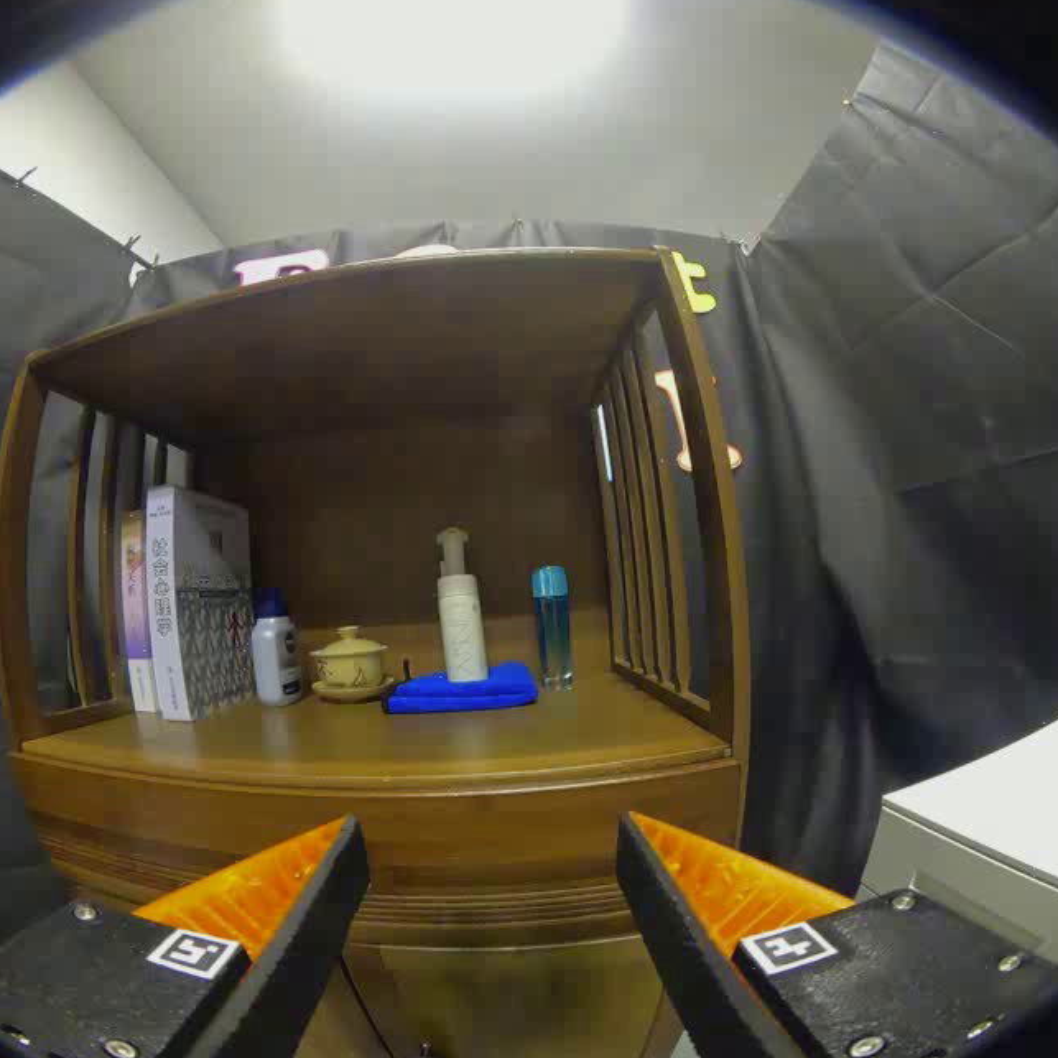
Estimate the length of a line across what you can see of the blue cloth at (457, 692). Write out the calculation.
True size ≈ 13.9 cm
Endpoints: (386, 704), (536, 680)
Apparent size = √((536 − 386)² + (704 − 680)²) = 152 px
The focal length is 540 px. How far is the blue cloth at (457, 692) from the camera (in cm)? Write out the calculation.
Distance = focal length × true size ÷ apparent size = 540 × 13.9 ÷ 152 = 49.4 cm
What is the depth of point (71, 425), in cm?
88.8
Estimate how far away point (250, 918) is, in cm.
8.8
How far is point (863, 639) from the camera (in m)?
0.870
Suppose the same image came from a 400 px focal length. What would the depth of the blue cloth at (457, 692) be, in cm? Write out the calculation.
Distance = focal length × true size ÷ apparent size = 400 × 13.9 ÷ 152 = 36.6 cm
